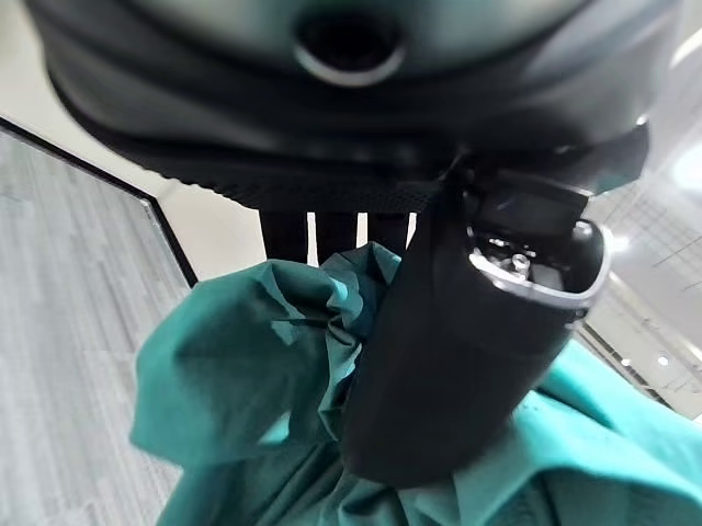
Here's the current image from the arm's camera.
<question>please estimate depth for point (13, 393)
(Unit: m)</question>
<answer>0.639</answer>
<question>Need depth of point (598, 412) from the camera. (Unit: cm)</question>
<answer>8.2</answer>
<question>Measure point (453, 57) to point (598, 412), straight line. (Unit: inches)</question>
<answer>3.4</answer>
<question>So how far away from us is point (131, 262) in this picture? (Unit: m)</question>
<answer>1.149</answer>
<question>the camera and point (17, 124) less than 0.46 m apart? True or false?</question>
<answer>false</answer>
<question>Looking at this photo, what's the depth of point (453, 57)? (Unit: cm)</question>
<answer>4.4</answer>
